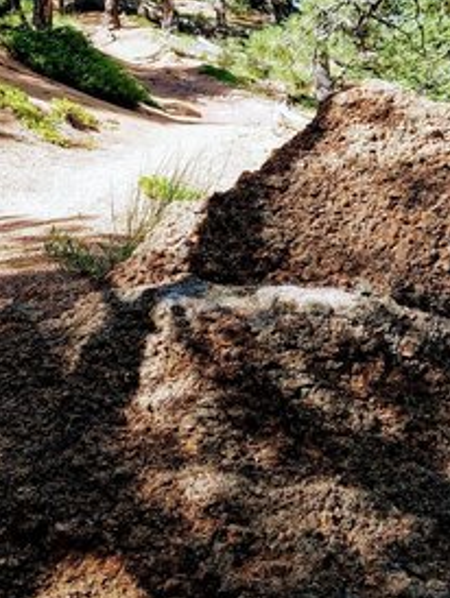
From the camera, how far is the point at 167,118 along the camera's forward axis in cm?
1536

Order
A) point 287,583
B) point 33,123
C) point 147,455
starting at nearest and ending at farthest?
point 287,583, point 147,455, point 33,123

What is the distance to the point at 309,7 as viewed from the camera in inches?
256

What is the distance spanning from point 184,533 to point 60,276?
158 cm

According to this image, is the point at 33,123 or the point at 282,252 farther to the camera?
the point at 33,123

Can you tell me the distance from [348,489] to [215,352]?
496mm

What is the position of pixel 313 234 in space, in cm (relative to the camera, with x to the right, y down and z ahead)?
(33, -24, 291)

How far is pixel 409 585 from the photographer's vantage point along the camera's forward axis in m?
1.57

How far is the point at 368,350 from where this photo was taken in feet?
6.84

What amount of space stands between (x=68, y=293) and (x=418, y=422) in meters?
1.27

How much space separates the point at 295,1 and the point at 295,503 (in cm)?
625

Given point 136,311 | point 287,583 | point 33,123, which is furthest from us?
point 33,123

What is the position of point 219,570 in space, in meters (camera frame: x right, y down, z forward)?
(-0.01, 0.52, 1.61)

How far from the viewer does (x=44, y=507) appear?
1.80 m

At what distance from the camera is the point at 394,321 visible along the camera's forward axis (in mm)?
2149

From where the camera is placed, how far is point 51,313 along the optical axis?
247cm

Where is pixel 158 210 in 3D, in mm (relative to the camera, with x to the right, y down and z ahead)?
(-349, -474, 4251)

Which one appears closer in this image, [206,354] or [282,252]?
[206,354]

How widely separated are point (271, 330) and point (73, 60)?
46.1 feet

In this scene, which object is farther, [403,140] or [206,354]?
[403,140]

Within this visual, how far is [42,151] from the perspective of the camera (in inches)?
381

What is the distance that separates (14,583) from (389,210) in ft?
5.92

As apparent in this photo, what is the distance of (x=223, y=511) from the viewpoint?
5.63 feet
